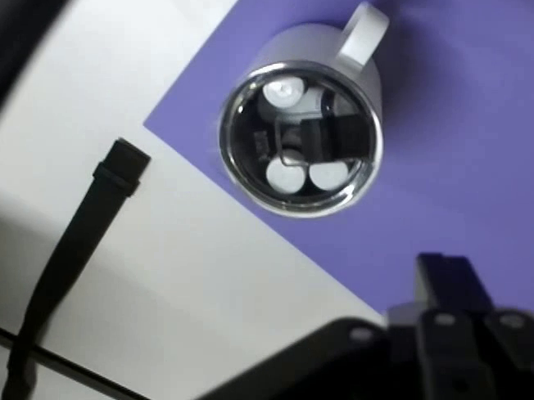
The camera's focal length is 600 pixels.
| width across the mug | 7.9 cm |
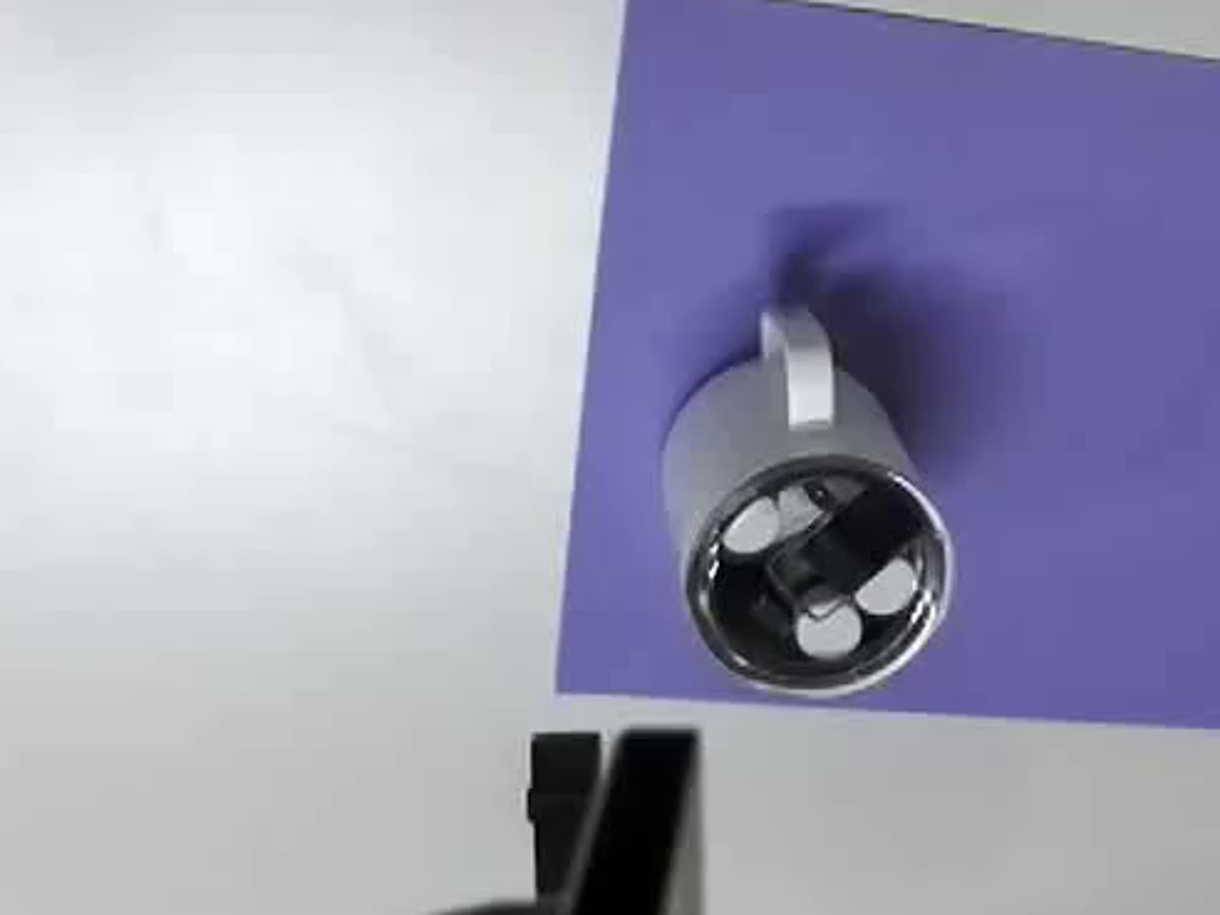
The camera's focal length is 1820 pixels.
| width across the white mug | 7.9 cm |
